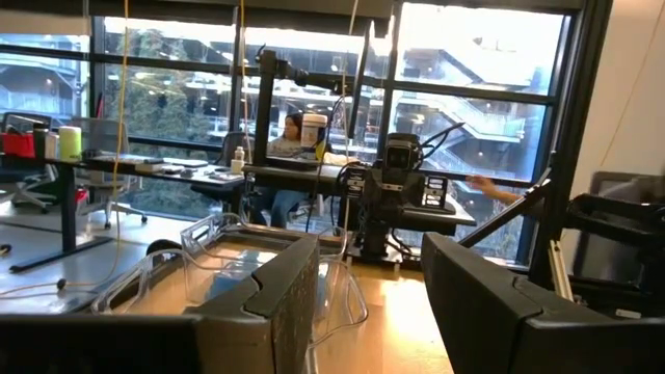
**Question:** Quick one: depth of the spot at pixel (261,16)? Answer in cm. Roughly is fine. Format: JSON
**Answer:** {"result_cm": 305}

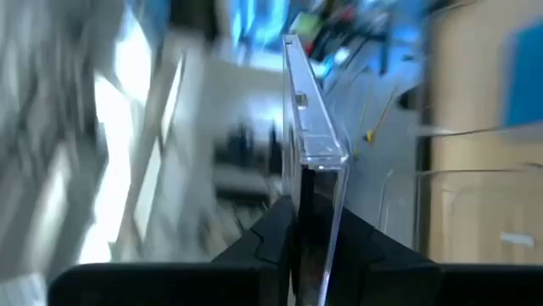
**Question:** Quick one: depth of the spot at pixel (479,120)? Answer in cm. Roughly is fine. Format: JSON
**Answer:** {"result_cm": 39}

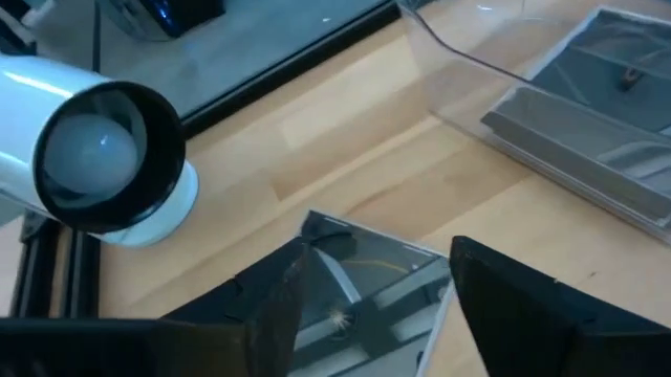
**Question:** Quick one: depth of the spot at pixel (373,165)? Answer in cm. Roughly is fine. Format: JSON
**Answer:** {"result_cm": 29}

